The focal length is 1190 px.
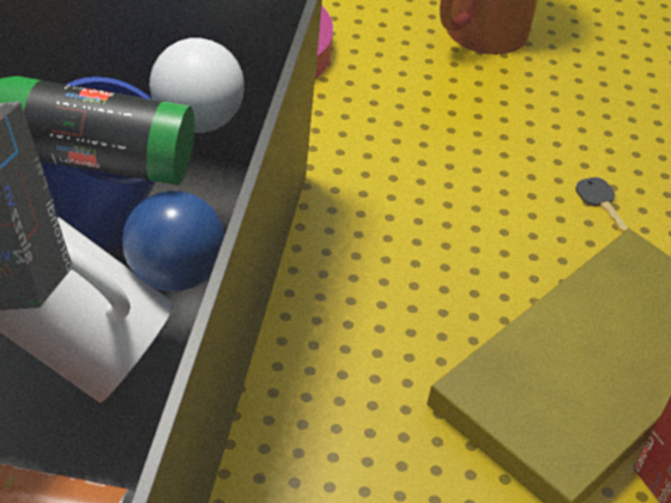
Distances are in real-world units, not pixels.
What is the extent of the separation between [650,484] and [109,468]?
0.32m

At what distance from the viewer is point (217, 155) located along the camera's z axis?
85.3 centimetres

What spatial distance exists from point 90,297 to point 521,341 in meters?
0.27

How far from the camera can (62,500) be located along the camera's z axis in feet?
1.97

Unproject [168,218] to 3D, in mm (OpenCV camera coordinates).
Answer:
(-90, -18, 642)

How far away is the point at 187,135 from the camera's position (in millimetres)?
668

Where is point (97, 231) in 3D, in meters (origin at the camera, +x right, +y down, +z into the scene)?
(-0.148, -0.012, 0.739)

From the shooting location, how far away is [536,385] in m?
0.72

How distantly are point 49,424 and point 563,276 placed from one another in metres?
0.35

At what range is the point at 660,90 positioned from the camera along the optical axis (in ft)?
3.16

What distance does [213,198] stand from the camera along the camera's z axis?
0.83 m

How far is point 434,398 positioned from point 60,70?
1.131 feet

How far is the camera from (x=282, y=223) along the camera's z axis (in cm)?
76.4

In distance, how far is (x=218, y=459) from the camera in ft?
2.22

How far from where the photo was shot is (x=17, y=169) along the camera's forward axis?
55.4cm

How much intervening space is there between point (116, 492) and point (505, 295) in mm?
307

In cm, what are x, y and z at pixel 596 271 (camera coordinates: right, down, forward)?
(17.4, 1.3, 79.0)
